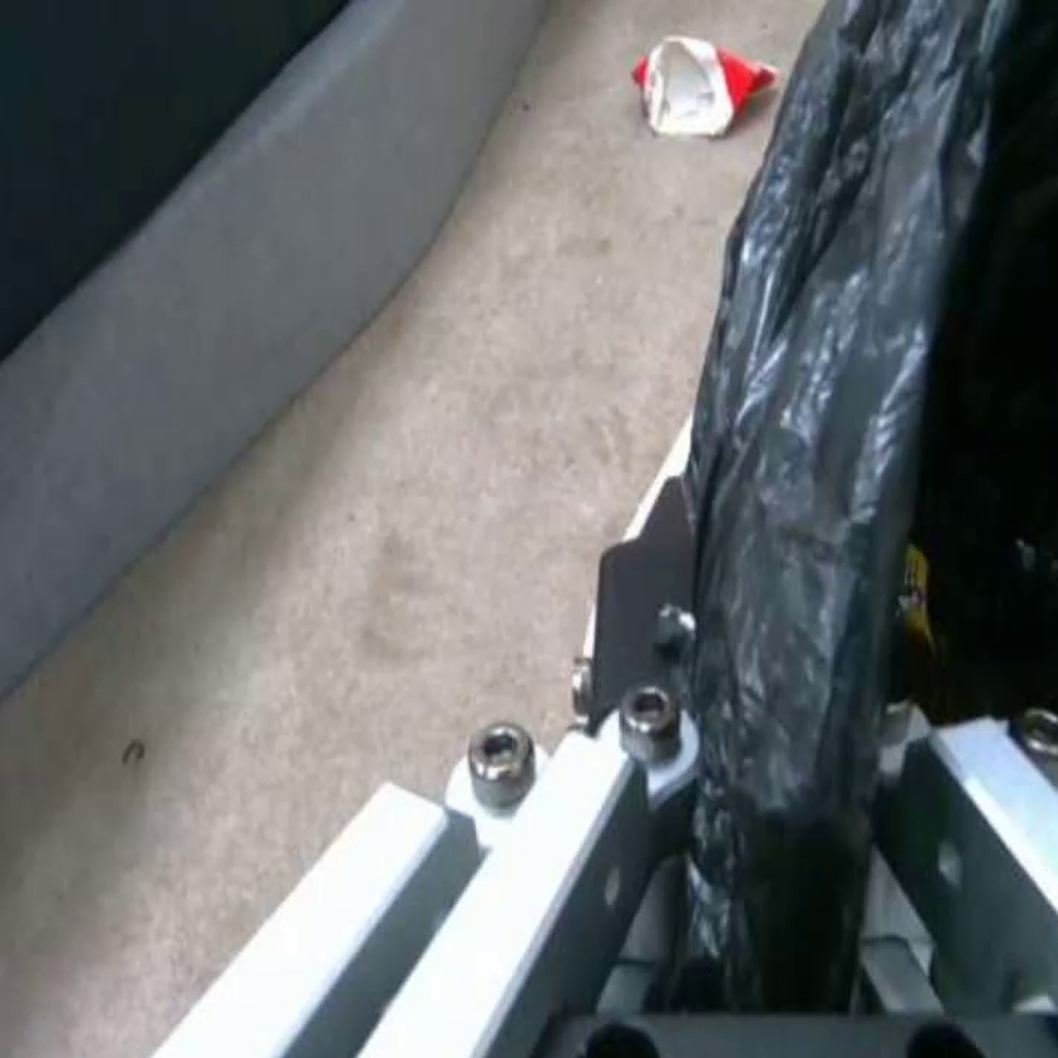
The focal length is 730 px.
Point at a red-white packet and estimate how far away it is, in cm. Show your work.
Pixel: (694, 84)
Opposite edges: (635, 68), (741, 112)
Size in the image = sqrt((741 - 635)^2 + (112 - 68)^2) = 115 px
Real size ≈ 12.1 cm
Distance from the camera = focal length * real size / size in the image = 730 * 12.1 / 115 = 76.8 cm
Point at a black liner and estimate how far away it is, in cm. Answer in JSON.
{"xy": [829, 447], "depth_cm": 9.3}
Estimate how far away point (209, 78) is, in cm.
54.1
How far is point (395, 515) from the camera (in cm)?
58.1
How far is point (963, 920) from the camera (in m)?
0.09
